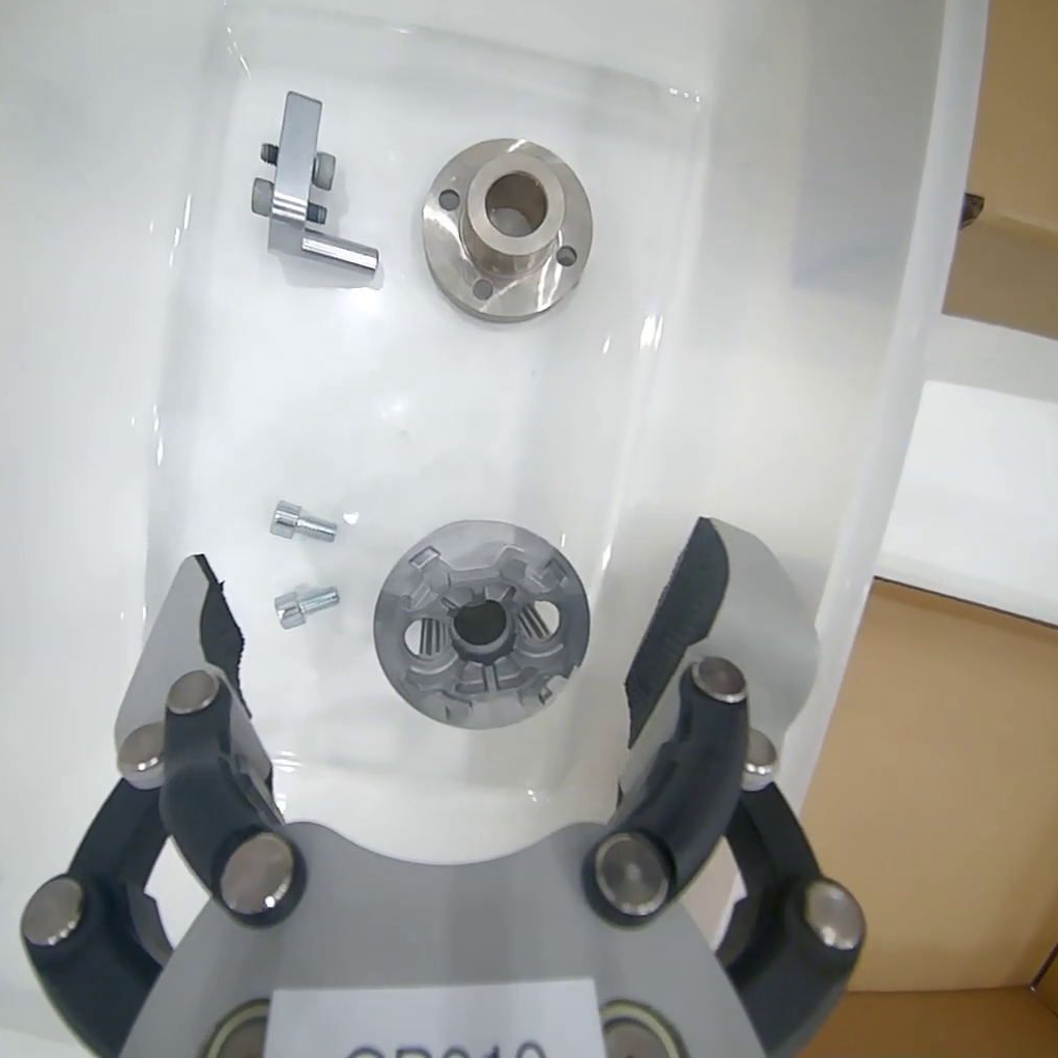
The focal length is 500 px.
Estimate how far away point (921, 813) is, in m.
0.210
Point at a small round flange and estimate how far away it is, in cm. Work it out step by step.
Pixel: (508, 220)
Endpoints: (507, 139), (507, 320)
Size in the image = 320 - 139 = 181 px
True size ~ 5.9 cm
Depth = focal length * true size / size in the image = 500 * 5.9 / 181 = 16.3 cm
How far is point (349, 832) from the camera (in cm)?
20.5
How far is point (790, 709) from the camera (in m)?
0.078
